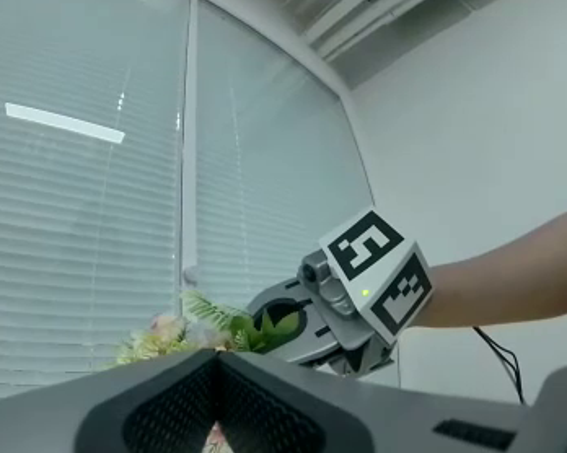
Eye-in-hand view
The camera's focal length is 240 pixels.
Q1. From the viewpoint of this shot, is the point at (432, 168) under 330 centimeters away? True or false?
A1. true

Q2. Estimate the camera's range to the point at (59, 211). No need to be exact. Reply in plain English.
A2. Approximately 30 centimeters.

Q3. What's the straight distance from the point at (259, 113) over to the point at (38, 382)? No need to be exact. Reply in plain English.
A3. Straight line: 93 centimeters.

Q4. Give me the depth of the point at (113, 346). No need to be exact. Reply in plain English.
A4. The camera is 31 centimeters from the point at (113, 346).

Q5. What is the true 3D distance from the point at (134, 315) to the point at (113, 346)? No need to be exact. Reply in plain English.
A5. Somewhere around 6 centimeters.

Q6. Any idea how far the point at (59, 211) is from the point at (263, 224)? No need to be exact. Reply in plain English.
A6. Close to 48 centimeters.

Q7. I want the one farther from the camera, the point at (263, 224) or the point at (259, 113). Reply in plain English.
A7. The point at (259, 113) is the more distant one.

